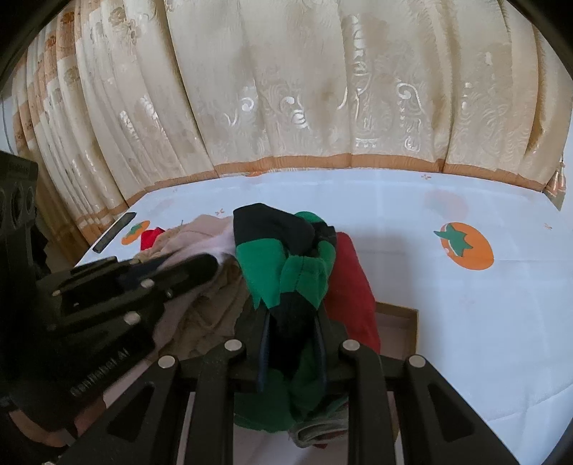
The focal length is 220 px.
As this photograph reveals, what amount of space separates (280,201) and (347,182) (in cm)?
12.4

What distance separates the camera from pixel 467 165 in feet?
0.983

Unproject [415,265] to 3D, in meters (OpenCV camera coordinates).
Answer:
(0.134, 0.021, 0.206)

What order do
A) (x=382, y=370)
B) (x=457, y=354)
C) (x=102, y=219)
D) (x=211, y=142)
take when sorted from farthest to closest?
(x=102, y=219), (x=211, y=142), (x=457, y=354), (x=382, y=370)

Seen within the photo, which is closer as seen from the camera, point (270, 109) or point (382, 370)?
point (382, 370)

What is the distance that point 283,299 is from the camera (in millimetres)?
100

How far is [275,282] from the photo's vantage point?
10.7 cm

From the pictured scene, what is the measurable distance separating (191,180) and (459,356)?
64.8cm

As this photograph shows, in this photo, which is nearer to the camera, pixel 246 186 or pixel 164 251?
pixel 164 251

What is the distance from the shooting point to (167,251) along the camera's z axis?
15.0 cm

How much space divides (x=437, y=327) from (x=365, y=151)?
0.334m

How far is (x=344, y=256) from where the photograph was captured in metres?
0.153

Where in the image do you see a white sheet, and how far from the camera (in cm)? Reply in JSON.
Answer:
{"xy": [394, 200], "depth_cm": 29.9}

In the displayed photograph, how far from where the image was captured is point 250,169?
18.71 inches

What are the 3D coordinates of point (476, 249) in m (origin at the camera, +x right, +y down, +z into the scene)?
(0.228, 0.004, 0.195)

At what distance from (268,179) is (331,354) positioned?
1.347 feet

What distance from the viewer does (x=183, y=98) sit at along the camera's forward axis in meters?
0.359

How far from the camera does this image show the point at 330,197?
0.340m
